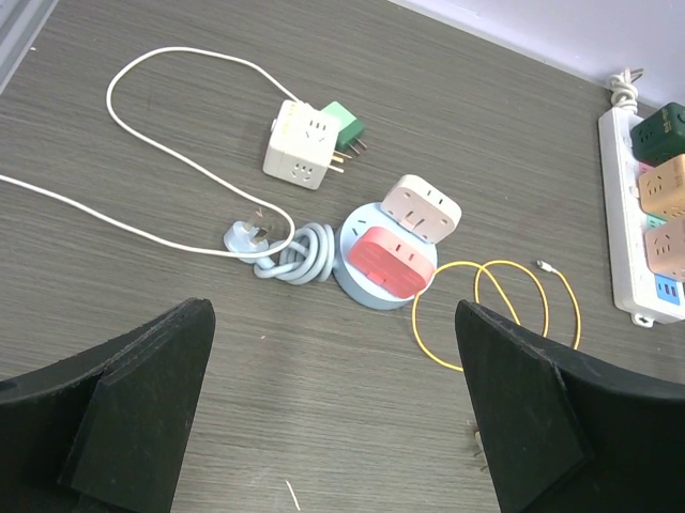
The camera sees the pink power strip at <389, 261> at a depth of 333 mm.
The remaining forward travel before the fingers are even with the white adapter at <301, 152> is 229 mm.
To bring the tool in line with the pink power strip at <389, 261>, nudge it right.
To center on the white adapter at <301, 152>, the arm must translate left.
